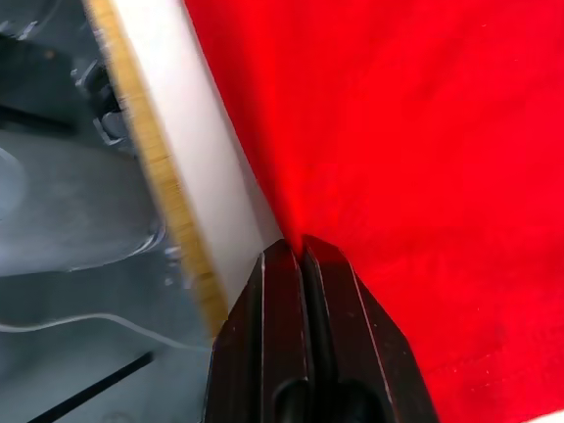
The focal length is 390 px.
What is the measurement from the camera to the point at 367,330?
6.4 cm

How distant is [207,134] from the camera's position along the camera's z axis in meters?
0.103

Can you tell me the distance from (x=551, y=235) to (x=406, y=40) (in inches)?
2.71

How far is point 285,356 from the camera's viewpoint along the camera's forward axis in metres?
0.061

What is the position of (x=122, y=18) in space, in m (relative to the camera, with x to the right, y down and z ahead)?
(-0.046, -0.056, 0.110)

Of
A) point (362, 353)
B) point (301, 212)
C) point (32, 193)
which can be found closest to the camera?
point (362, 353)

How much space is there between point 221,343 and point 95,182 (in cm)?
23.6

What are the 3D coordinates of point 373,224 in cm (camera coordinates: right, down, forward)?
(2.4, 0.3, 10.1)

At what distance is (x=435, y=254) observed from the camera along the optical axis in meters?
0.103

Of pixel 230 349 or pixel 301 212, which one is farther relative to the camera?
pixel 301 212

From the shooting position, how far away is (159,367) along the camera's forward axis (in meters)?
0.850

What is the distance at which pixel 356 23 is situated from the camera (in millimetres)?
109

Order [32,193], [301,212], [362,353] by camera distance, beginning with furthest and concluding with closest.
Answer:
[32,193]
[301,212]
[362,353]

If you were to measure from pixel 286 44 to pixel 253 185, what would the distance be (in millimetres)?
40

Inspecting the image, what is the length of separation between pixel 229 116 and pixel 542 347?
4.00 inches

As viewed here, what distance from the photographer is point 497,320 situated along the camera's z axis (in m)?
0.102

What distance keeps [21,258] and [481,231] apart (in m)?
0.246

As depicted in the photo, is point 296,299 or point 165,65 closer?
point 296,299

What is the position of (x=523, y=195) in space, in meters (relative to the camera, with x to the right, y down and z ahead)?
(0.068, -0.005, 0.108)

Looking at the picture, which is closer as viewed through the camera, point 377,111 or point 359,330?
point 359,330

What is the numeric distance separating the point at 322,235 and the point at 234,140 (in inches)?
1.33

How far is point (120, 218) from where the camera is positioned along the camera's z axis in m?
0.276

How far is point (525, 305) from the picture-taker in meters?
0.104
